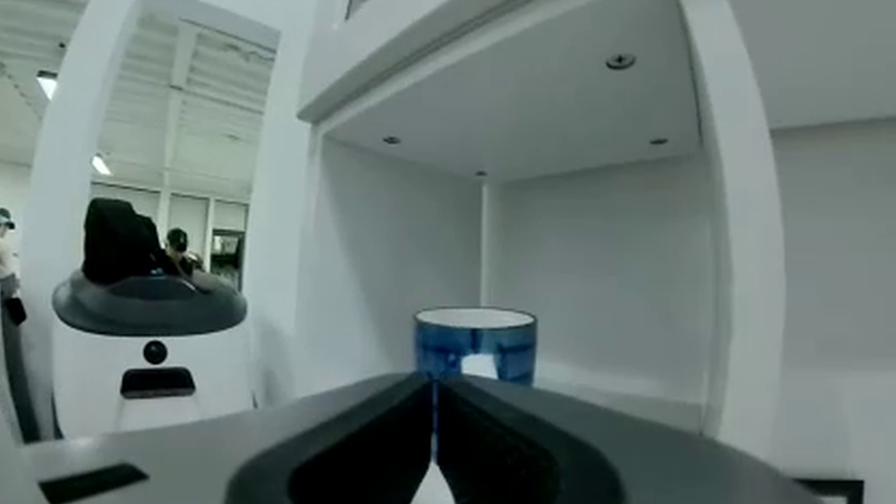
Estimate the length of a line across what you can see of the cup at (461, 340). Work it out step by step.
Physical size ~ 6.6 cm
Edges: (414, 335), (534, 349)
Size in the image = sqrt((534 - 414)**2 + (349 - 335)**2) = 121 px
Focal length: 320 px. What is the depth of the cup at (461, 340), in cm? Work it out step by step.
Distance = focal length * physical size / size in the image = 320 * 6.6 / 121 = 17.5 cm
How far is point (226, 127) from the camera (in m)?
3.017
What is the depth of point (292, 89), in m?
1.214
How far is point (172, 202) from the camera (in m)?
4.231
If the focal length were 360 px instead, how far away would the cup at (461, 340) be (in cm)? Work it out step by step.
Distance = focal length * physical size / size in the image = 360 * 6.6 / 121 = 19.6 cm
